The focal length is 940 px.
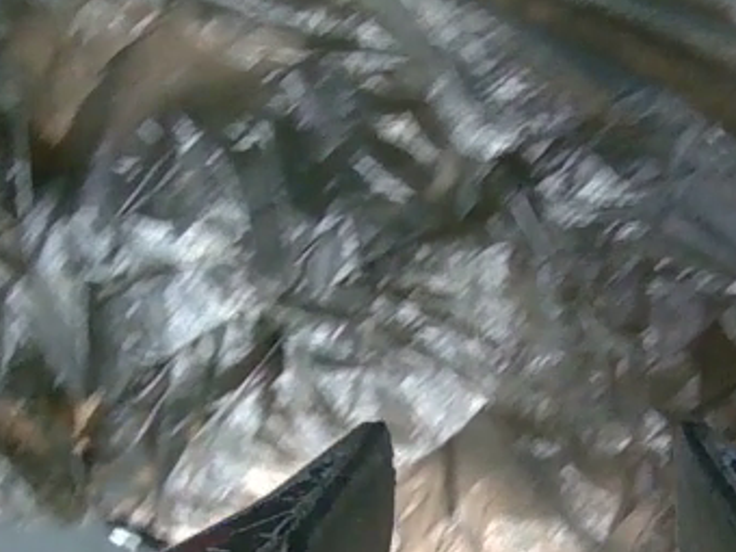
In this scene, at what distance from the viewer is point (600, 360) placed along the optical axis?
0.169 m

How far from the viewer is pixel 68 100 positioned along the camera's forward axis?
0.627 ft

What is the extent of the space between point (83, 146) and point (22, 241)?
0.074 ft

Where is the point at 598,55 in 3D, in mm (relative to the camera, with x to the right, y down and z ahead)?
(41, -39, 162)

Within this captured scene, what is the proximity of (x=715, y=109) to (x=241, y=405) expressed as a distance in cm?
10.8

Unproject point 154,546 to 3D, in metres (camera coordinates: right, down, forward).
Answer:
(-0.058, 0.076, 0.277)

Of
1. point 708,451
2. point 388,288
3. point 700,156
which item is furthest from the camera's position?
point 388,288

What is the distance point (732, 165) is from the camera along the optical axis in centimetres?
15.6

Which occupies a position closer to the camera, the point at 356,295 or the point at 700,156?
the point at 700,156

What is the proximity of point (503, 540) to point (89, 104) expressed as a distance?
11.4 centimetres

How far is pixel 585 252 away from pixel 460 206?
24 millimetres

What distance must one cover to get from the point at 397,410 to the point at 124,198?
6.4 centimetres

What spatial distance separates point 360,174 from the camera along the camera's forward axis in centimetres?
17.6

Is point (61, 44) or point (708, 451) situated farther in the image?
point (61, 44)

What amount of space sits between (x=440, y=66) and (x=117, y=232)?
0.068 meters

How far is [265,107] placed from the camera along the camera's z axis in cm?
17.9

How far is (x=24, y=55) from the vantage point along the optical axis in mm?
192

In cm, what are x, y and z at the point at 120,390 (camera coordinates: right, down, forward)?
(-4.9, 2.3, 20.2)

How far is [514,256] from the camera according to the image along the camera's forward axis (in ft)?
0.559

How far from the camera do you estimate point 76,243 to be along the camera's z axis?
0.628ft

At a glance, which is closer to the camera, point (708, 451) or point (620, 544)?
point (708, 451)

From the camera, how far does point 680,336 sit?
0.164 m

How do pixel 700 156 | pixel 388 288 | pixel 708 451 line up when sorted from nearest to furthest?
pixel 708 451 → pixel 700 156 → pixel 388 288
